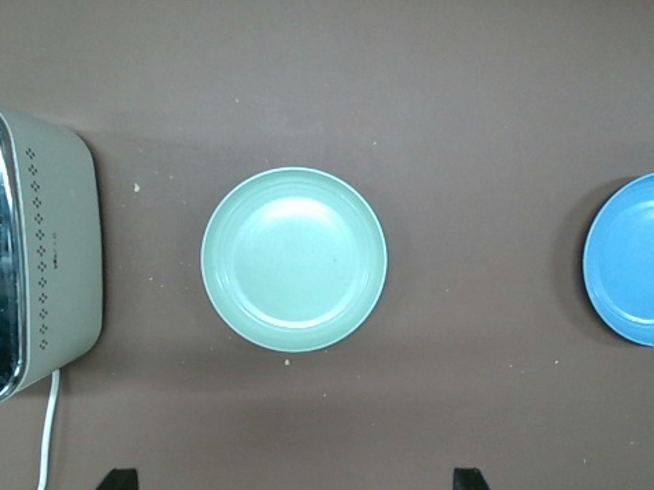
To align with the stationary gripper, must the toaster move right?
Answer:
yep
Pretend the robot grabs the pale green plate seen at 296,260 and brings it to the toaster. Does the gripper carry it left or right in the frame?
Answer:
left
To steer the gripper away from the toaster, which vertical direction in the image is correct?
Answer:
down
